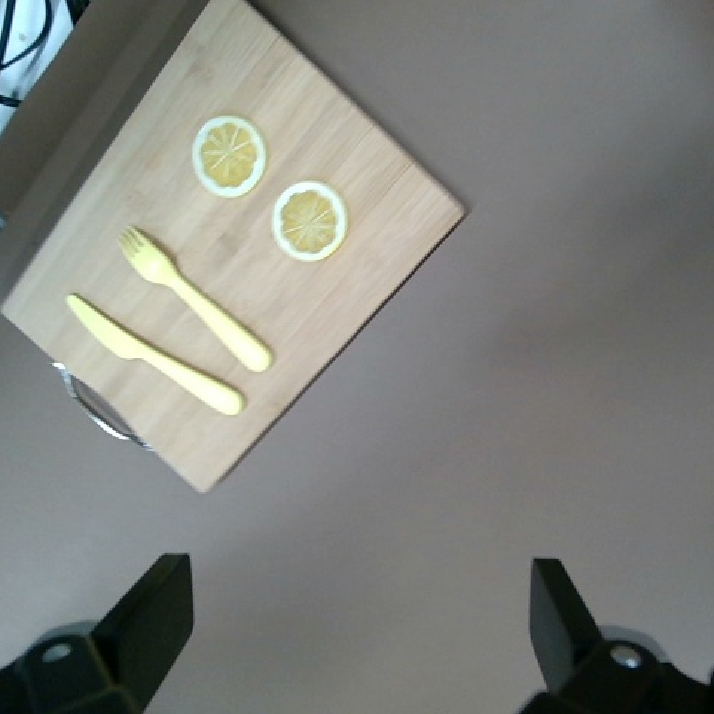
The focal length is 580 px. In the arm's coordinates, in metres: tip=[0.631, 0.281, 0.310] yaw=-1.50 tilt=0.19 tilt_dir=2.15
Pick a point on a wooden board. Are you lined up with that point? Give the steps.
Wooden board: pixel (232, 66)
Spot straight below the gripper: (449, 354)
Error right in the image ≈ -0.159 m
Error up in the image ≈ 0.219 m
Image right, in the arm's axes = (cos(yaw), sin(yaw)) = (cos(-1.50), sin(-1.50)) = (0.071, -0.997)
Image up, in the arm's axes = (-sin(yaw), cos(yaw)) = (0.997, 0.071)
Move = error right × image right + error up × image up = -0.159 × (0.071, -0.997) + 0.219 × (0.997, 0.071) = (0.207, 0.174) m
Target = tip + move = (0.631, 0.281) + (0.207, 0.174) = (0.838, 0.455) m
Length of the move = √(0.207² + 0.174²) = 0.270 m
Lined up (within 0.02 m)? 0.270 ≥ 0.02, so no
